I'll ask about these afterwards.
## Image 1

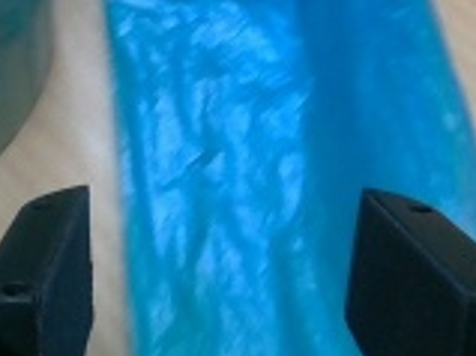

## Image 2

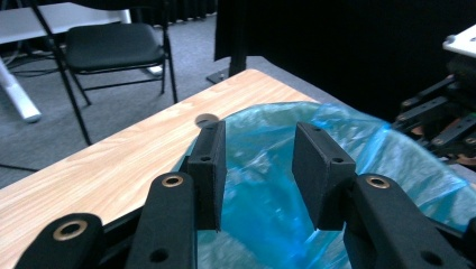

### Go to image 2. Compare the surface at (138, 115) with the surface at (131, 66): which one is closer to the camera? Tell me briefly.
The surface at (131, 66), I think.

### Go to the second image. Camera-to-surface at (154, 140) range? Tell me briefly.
The camera is 44.0 centimeters from the surface at (154, 140).

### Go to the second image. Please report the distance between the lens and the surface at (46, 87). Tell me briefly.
145.7 centimeters, roughly.

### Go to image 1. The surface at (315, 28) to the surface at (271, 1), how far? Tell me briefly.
Close to 1.9 centimeters.

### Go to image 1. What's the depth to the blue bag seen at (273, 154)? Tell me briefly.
Roughly 20.7 centimeters.

